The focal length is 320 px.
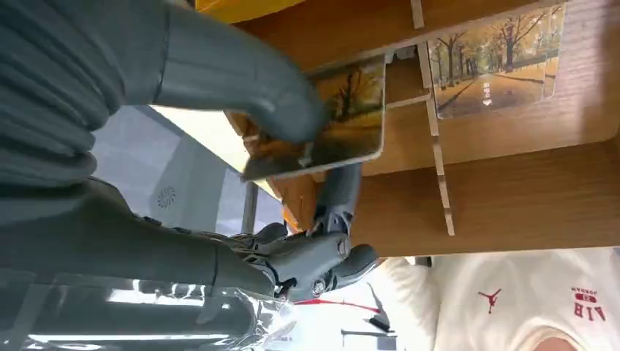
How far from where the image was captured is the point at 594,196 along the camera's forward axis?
181 millimetres

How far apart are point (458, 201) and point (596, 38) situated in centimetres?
10.8

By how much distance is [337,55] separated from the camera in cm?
13.7

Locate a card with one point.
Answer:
(343, 125)

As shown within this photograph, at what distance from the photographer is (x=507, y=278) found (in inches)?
29.31

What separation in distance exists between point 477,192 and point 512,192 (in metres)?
0.020

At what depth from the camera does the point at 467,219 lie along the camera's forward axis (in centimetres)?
20.2

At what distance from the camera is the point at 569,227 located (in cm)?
17.9

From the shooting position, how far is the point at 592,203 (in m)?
0.179

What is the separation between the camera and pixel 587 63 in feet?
0.523

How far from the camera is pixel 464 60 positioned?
0.555 feet

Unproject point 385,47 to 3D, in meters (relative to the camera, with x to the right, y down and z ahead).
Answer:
(0.031, -0.053, 0.129)

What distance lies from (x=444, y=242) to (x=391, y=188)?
52 mm

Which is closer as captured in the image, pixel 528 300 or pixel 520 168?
pixel 520 168

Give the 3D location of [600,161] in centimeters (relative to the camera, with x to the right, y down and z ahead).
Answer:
(17.2, -1.0, 18.6)

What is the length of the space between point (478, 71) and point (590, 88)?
5.9 centimetres

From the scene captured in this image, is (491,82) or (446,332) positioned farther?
(446,332)
